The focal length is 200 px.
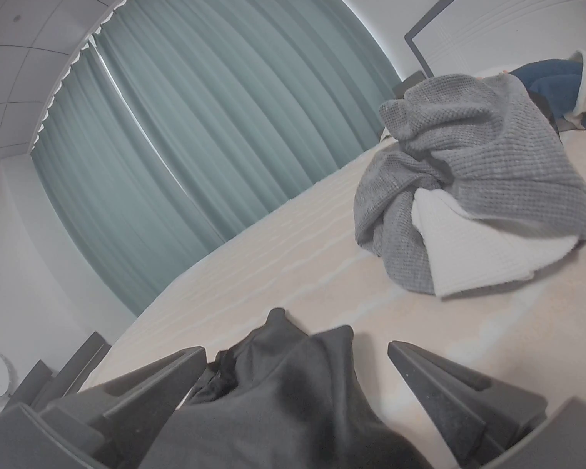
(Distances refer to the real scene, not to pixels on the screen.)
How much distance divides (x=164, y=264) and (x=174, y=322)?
143.4cm

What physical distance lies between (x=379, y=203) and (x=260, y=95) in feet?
4.294

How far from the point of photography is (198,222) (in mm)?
1428

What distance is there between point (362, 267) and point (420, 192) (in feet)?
0.307

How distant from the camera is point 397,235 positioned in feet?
0.512

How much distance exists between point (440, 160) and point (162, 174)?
1.655 m

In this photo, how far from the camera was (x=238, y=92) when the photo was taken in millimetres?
1122

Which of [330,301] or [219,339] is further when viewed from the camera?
[219,339]

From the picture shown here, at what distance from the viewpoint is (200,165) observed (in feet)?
4.230

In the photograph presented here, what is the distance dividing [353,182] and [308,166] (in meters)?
0.783

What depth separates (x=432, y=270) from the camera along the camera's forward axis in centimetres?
11.3

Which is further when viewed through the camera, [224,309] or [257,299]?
[224,309]

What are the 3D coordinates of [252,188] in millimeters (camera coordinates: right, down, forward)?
(-275, -316, 1337)

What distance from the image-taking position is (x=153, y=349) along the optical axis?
342 mm

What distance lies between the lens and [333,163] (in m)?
1.274

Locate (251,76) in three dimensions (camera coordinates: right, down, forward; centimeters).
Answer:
(-26.3, -101.7, 108.5)

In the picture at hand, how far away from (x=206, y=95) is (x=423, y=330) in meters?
1.564

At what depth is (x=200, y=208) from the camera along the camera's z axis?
1.394 metres

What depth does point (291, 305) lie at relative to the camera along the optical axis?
0.216 m

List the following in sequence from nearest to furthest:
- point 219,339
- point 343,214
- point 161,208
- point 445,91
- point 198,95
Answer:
point 445,91 < point 219,339 < point 343,214 < point 198,95 < point 161,208

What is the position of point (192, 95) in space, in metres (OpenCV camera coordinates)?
(-0.676, -0.954, 1.115)

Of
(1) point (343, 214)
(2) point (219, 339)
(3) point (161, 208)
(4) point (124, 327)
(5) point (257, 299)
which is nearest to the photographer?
(2) point (219, 339)
